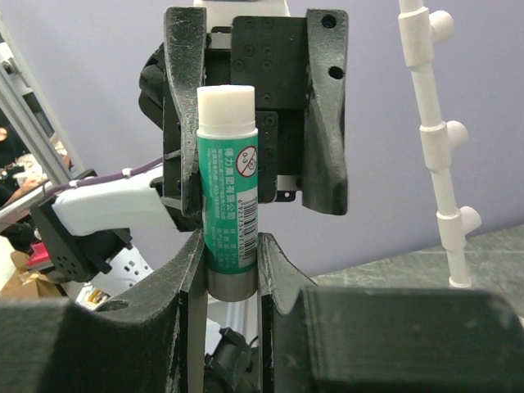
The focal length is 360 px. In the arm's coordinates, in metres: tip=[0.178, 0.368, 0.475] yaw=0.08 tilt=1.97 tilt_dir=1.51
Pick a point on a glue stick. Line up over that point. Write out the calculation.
Glue stick: at (226, 134)
Where the gripper would land: (237, 239)
Error right in the image ≈ 0.014 m (measured in the arm's xy plane; from this camera angle, the point appears left of the landing spot)
Error up in the image ≈ -0.023 m (measured in the arm's xy plane; from this camera angle, the point appears above the landing spot)
Image right, in the arm's axes = (cos(yaw), sin(yaw)) = (cos(0.08), sin(0.08)) = (0.997, 0.080)
Image up, in the arm's axes = (-sin(yaw), cos(yaw)) = (-0.080, 0.997)
Move = error right × image right + error up × image up = 0.014 × (0.997, 0.080) + (-0.023) × (-0.080, 0.997) = (0.016, -0.022) m
Target = tip + move = (0.178, 0.368) + (0.016, -0.022) = (0.194, 0.346) m
Length of the move = √(0.016² + (-0.022)²) = 0.027 m
Lined up before moving (within 0.02 m)? 0.027 ≥ 0.02, so no
